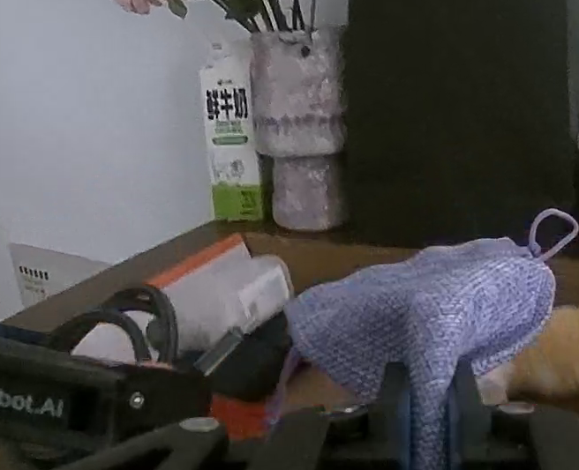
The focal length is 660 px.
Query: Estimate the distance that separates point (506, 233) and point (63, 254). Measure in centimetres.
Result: Approx. 97.9 cm
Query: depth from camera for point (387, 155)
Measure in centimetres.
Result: Approx. 70.9 cm
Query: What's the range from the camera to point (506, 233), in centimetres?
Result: Approx. 64.9 cm
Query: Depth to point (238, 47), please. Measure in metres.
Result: Approx. 0.826 m
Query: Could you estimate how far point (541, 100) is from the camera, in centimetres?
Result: Approx. 58.7 cm
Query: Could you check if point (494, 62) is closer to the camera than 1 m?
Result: Yep
